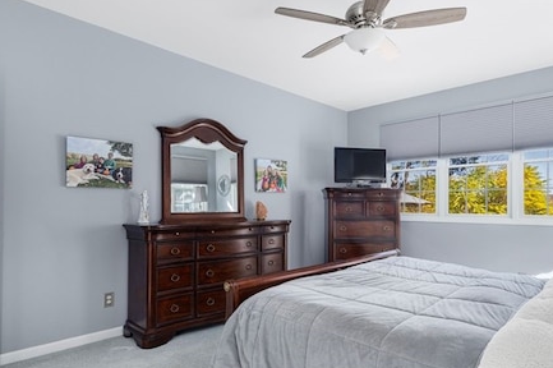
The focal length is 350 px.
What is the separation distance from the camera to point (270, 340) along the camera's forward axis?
170 centimetres

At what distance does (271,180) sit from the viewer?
4.56 metres

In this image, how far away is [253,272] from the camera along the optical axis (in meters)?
3.70

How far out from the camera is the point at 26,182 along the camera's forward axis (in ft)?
9.53

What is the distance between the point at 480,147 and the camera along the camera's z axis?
13.7 ft

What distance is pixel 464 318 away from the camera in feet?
4.61

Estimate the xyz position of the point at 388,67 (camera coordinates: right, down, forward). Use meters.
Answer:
(1.27, -1.30, 3.91)

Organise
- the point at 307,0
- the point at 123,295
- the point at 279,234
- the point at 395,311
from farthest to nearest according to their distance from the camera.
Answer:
the point at 279,234 → the point at 123,295 → the point at 307,0 → the point at 395,311

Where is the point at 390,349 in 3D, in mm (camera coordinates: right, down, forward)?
(442, 640, 1278)

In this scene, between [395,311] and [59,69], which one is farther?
[59,69]

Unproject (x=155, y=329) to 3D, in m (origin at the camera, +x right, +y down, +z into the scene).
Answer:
(-1.02, 1.24, 2.99)

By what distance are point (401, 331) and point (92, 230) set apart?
9.23 feet

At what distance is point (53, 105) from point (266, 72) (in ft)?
7.10

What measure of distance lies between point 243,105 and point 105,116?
158 centimetres

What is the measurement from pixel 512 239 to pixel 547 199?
574mm

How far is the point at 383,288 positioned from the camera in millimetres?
2039

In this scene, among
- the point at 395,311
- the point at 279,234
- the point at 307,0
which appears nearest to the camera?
the point at 395,311

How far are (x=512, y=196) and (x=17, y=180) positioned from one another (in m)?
4.92

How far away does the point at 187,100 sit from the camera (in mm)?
3869

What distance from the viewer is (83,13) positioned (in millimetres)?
3141

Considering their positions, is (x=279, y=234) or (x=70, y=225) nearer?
(x=70, y=225)

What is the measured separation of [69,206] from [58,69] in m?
1.13
